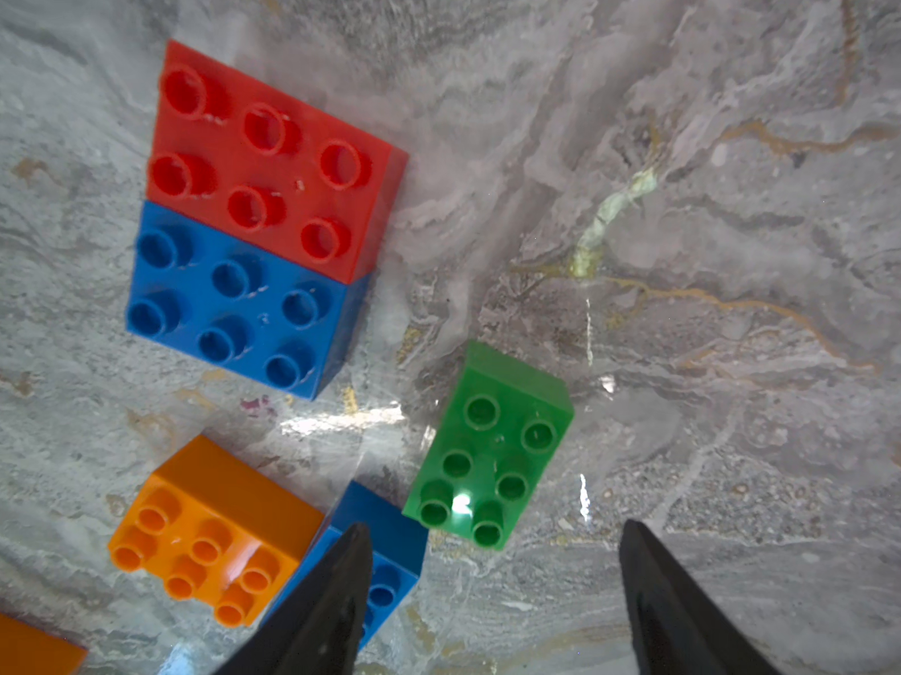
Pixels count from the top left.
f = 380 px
Please report the distance between the fingertips and the blue brick at (227, 303).
Answer: approximately 8.6 centimeters
Current distance from fingertips to the small green brick at (509, 414)?
Answer: approximately 3.0 centimeters
